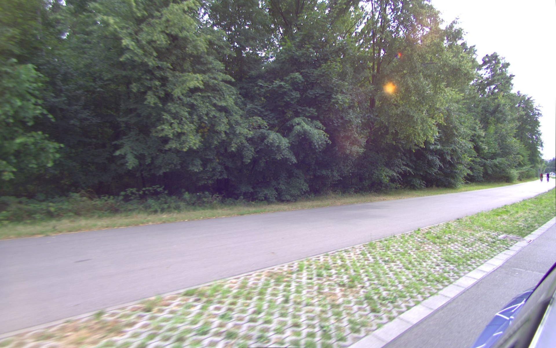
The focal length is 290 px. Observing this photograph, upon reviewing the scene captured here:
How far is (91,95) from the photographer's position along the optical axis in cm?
1304

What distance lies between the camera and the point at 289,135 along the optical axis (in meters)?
11.3

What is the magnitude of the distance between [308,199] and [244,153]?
3556mm

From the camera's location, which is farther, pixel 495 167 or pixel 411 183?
pixel 495 167

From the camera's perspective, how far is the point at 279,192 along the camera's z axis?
12.5m

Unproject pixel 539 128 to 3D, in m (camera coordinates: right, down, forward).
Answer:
(59.24, -9.17, 64.27)

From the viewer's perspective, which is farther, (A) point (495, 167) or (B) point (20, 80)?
(A) point (495, 167)

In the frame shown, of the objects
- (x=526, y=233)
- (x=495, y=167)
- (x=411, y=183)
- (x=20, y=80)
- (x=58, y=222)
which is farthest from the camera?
(x=495, y=167)

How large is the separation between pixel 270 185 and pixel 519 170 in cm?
5297

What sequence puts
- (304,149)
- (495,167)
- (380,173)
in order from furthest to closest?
(495,167) > (380,173) > (304,149)

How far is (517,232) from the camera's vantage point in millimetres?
7239

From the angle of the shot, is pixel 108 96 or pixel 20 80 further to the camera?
pixel 108 96

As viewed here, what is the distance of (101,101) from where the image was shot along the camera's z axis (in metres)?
13.3

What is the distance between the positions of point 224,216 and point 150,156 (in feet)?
10.6

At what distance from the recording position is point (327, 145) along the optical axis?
1389 centimetres

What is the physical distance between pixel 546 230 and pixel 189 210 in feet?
32.3

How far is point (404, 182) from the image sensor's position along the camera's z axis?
20.5 m

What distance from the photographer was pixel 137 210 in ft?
26.8

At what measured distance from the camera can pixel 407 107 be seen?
14758mm

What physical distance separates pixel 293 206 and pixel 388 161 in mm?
10655

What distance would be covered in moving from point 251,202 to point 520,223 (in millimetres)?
8461

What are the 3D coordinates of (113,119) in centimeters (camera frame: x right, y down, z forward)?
(-638, -197, 1143)

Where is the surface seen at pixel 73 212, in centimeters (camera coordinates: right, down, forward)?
(-518, 105, 744)
